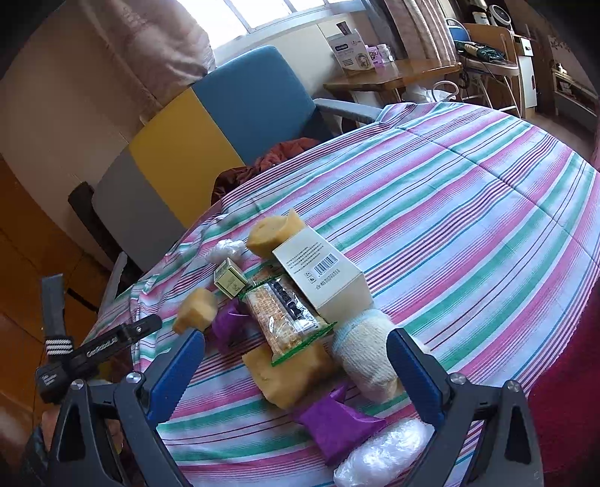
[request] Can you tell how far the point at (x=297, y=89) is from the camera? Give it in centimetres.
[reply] It's about 72.2 centimetres away.
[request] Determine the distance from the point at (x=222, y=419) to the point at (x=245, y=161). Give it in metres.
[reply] About 0.863 metres.
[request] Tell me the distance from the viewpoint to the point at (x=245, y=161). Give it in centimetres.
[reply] 83.8 centimetres from the camera.
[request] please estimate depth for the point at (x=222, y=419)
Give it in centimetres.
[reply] It's 20.0 centimetres away.
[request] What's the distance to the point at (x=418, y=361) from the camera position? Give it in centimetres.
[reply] Somewhere near 7.7 centimetres.
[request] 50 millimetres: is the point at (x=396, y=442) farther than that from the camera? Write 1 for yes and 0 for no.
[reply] 1
